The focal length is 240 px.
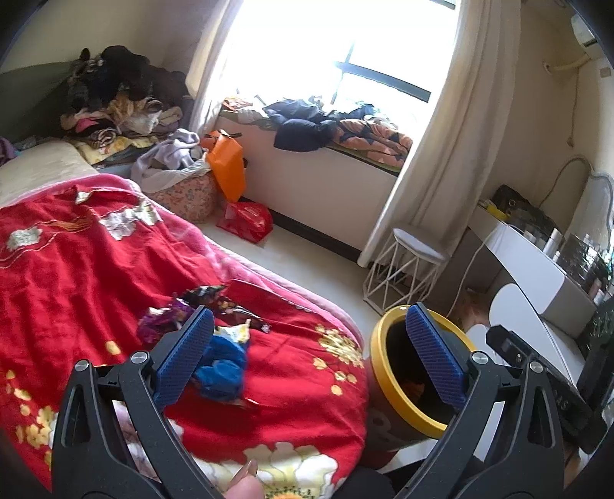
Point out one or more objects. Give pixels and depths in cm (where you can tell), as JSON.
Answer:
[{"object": "white desk", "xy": [537, 276]}, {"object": "window bench", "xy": [318, 172]}, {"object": "yellow-rimmed bin", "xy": [388, 368], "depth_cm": 26.3}, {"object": "red floral bedspread", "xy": [77, 268]}]

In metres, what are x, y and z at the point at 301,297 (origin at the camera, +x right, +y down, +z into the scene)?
(-0.010, 0.088, 0.389)

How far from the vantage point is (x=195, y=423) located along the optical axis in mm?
152

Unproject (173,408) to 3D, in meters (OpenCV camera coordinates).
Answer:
(-0.125, 0.154, 0.155)

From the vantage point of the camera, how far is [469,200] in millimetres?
1112

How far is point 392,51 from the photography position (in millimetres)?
1508

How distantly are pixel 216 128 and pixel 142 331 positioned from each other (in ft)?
5.893

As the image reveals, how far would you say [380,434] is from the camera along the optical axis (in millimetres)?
264

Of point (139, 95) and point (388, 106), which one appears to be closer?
point (139, 95)

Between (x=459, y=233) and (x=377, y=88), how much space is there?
4.778 feet

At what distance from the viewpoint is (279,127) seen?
141.3cm

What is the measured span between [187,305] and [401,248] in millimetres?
1177

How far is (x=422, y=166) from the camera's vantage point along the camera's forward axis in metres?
1.085

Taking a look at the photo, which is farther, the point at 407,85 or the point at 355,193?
the point at 407,85

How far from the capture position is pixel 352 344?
13.44 inches

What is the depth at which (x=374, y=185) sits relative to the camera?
1.372 m

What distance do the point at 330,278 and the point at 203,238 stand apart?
1.049 m
